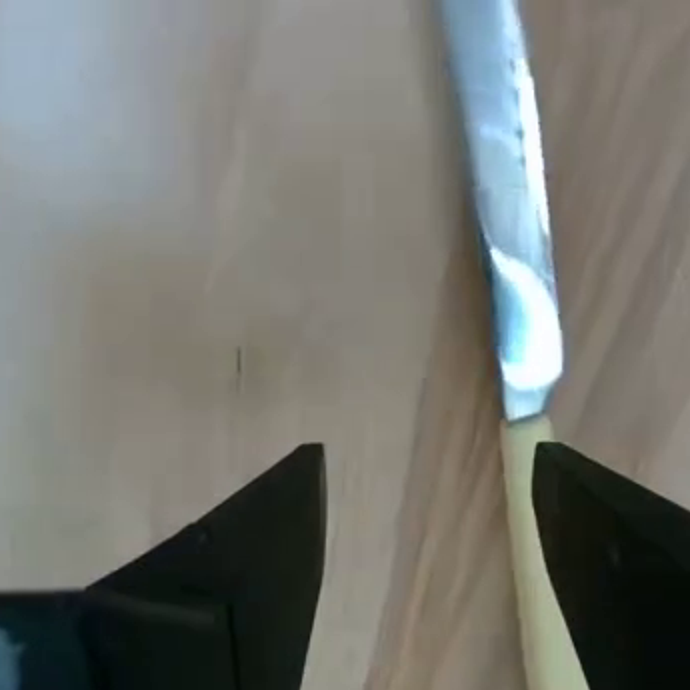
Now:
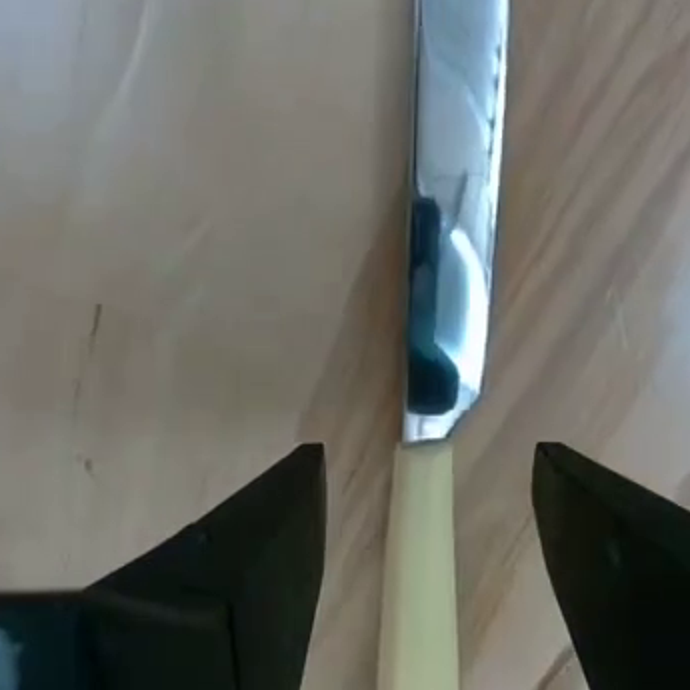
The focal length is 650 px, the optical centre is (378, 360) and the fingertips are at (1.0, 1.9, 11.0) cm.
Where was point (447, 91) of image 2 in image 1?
[486, 121]
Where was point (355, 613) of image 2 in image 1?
[485, 599]
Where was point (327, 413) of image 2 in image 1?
[435, 402]
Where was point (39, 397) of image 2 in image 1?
[196, 420]
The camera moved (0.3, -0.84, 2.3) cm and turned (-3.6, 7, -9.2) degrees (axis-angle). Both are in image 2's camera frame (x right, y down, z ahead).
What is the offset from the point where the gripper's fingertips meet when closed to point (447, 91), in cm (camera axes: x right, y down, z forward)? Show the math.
Same point in image 1: (486, 121)
Lens distortion: small
Corrected for the turn = (486, 121) rotated by (3.6, -7, 9.2) degrees = (448, 92)
Shift in x = 448 - 447 = 1 px, too small to triangulate
Estimated depth ≈ 10.3 cm
Right of the camera = (x - centre x) * depth / focal length = (447 - 378) * 10.3 / 650 = 1.1 cm
Down from the camera = (y - centre y) * depth / focal length = (91 - 360) * 10.3 / 650 = -4.3 cm
Offset = (right, down, depth) - fingertips = (1.1, -4.3, 10.3) - (1.0, 1.9, 11.0) = (0.1, -6.2, -0.7) cm
Between the fingers? no
